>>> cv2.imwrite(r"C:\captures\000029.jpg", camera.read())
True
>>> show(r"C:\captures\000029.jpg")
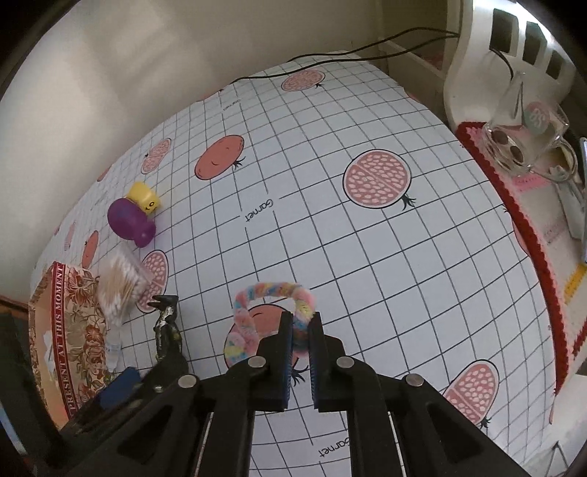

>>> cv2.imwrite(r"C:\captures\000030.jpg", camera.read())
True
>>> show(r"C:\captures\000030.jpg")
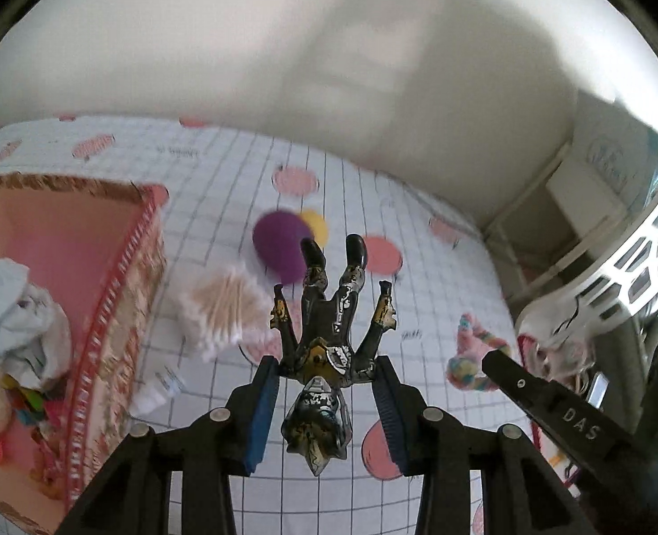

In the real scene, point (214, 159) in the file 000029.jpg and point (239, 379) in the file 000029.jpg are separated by 25 cm, point to point.
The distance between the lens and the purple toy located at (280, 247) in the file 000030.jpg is 23 cm.
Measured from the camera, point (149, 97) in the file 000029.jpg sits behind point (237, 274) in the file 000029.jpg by 10 cm.
